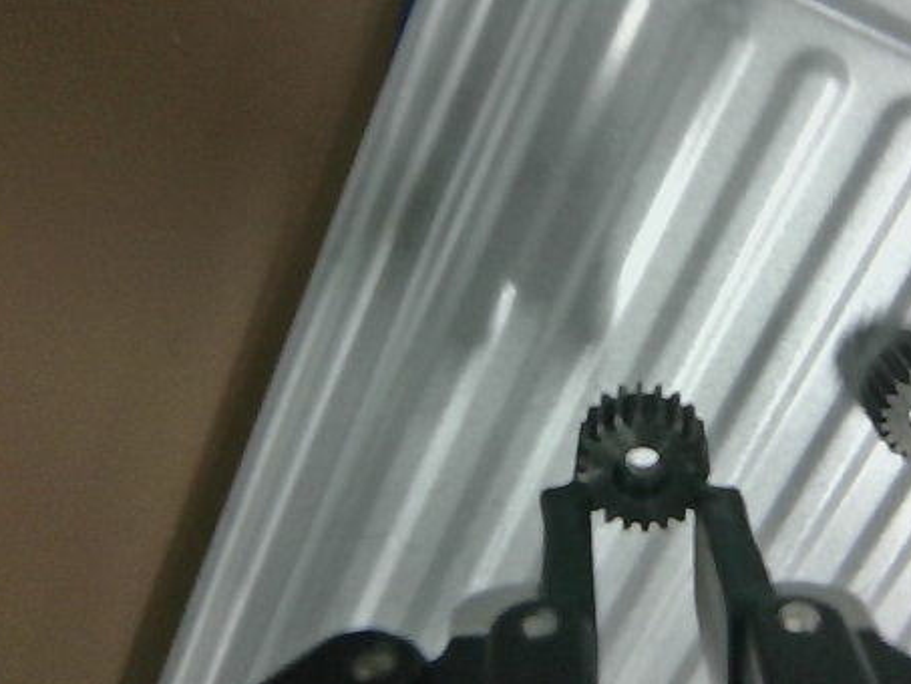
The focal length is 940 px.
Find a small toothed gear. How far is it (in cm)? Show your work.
Position in the image: (642, 441)
Opposite edges: (577, 451), (707, 462)
Size in pixels = √((707 − 577)² + (462 − 451)²) = 130 px
Physical size ≈ 2.3 cm
Distance from the camera = focal length × physical size ÷ size in pixels = 940 × 2.3 ÷ 130 = 16.6 cm
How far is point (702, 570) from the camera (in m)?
0.15
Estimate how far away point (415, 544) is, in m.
0.20
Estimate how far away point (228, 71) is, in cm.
17.0
